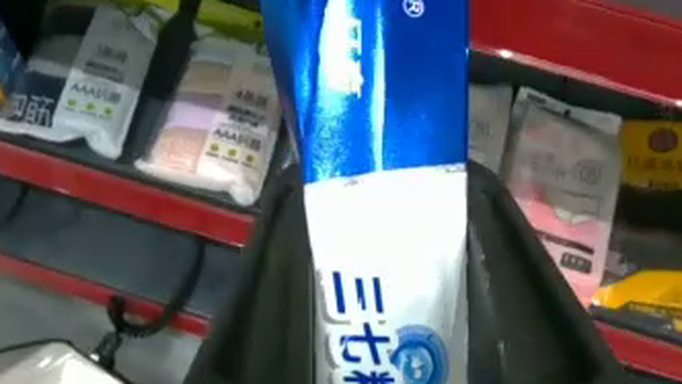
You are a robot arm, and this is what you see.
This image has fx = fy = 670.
Q: What's the range from the camera to the surface at (64, 118) (centimeters)? Just the number.
A: 69.5
Q: quick check: the surface at (658, 11) or the surface at (74, 72) closer to cam?
A: surface at (658, 11)
Q: The surface at (175, 56) or the surface at (17, 282), which one's closer?
A: surface at (175, 56)
Q: Please tell me the depth of the surface at (19, 7) as seen from the camera. Use centimeters. Just the number.
A: 79.6
Q: What distance separates the surface at (159, 7) from the camera (centimeters)? Just the number.
A: 77.4
